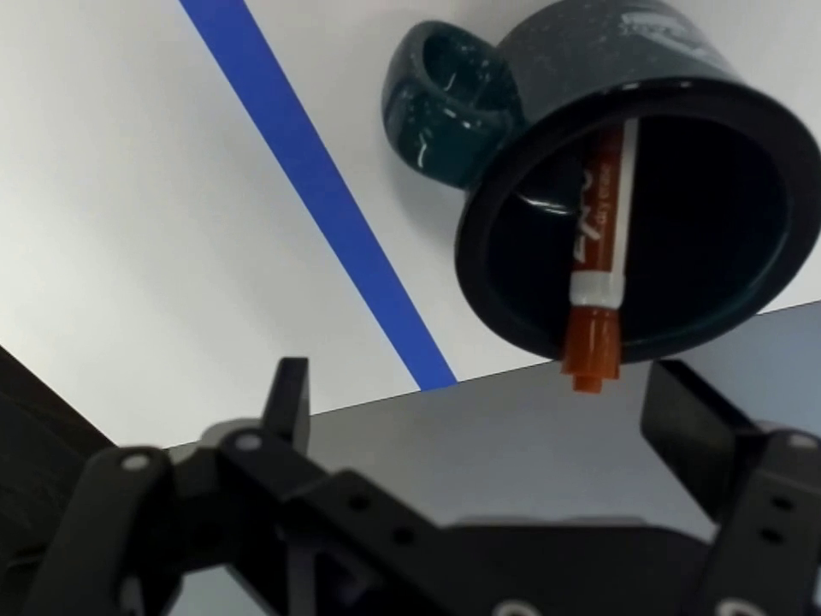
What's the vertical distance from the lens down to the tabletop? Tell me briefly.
The lens's height over the tabletop is 254mm.
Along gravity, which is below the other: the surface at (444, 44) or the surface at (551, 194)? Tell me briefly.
The one that's lower is the surface at (444, 44).
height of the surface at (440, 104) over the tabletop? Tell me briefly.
Relative to the tabletop, the height of the surface at (440, 104) is 74mm.
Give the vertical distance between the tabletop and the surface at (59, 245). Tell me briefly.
Relative to the tabletop, the height of the surface at (59, 245) is 0mm.
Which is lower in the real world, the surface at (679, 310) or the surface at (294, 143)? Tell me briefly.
The one that's lower is the surface at (294, 143).
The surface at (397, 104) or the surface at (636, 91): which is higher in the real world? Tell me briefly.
The one that's higher is the surface at (636, 91).
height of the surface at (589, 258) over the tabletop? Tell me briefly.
Measured up from the tabletop, the surface at (589, 258) is at 80mm.
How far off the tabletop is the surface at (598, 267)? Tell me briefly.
Relative to the tabletop, the height of the surface at (598, 267) is 83mm.
